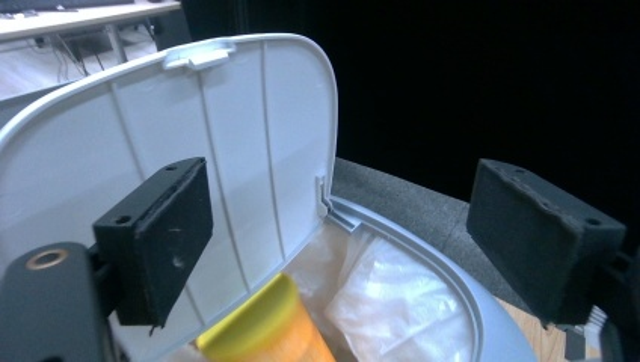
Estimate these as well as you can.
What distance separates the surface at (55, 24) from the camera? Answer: In camera coordinates, the surface at (55, 24) has a depth of 1.10m.
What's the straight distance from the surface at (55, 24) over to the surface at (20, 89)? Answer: The surface at (55, 24) and the surface at (20, 89) are 1.21m apart.
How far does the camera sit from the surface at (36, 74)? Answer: The depth of the surface at (36, 74) is 2.10m.
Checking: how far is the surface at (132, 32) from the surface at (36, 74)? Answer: The segment joining the surface at (132, 32) and the surface at (36, 74) has a length of 1.29m.
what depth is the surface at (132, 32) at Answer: The surface at (132, 32) is at a depth of 3.15m.
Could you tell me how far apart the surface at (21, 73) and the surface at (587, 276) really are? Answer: In the real scene, the surface at (21, 73) and the surface at (587, 276) are separated by 2.94m, point to point.
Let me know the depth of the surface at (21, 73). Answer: The camera is separated from the surface at (21, 73) by 2.11m.
